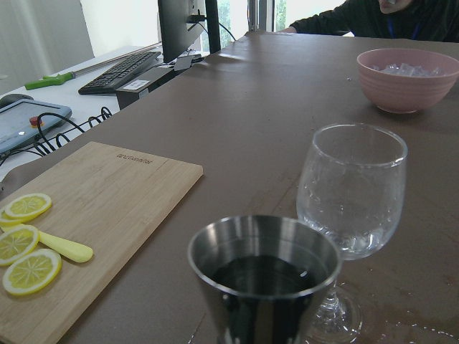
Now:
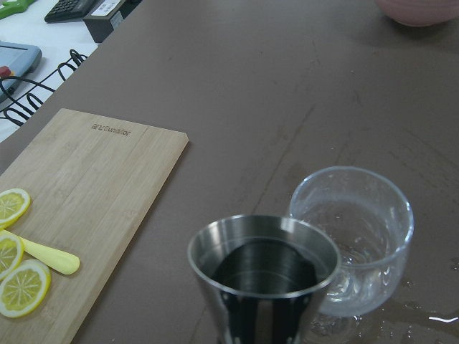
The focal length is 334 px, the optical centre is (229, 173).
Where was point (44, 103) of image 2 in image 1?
[72, 140]
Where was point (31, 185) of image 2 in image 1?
[54, 193]
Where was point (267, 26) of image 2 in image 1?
[274, 103]
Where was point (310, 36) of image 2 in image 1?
[311, 112]
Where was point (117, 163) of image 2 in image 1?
[138, 182]
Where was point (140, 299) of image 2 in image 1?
[146, 292]
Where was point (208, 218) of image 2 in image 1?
hidden
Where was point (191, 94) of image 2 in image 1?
[208, 142]
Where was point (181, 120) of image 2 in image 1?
[197, 159]
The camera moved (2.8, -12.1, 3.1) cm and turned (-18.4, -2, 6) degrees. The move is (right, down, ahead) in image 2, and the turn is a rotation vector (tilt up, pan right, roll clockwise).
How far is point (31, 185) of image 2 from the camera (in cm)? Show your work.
Same point in image 1: (54, 193)
Lens distortion: small
Corrected for the turn = (54, 193) rotated by (18.4, 2, -6) degrees = (62, 103)
Disparity in y = 103 − 185 = -82 px
Pixels from centre = 103 − 173 = -70 px
Depth = (focal length × move down − pixels from centre × move ahead) / disparity = (334 × (-12.1) − (-70) × 3.1) / (-82) = (-4041.4 − (-217)) / (-82) = -3824.4 / (-82) = 46.6 cm
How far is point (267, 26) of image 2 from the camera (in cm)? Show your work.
Same point in image 1: (274, 103)
Lens distortion: small
Corrected for the turn = (274, 103) rotated by (18.4, 2, -6) degrees = (278, -28)
Disparity in y = -28 − 26 = -54 px
Pixels from centre = -28 − 173 = -201 px
Depth = (focal length × move down − pixels from centre × move ahead) / disparity = (334 × (-12.1) − (-201) × 3.1) / (-54) = (-4041.4 − (-623.1)) / (-54) = -3418.3 / (-54) = 63.3 cm
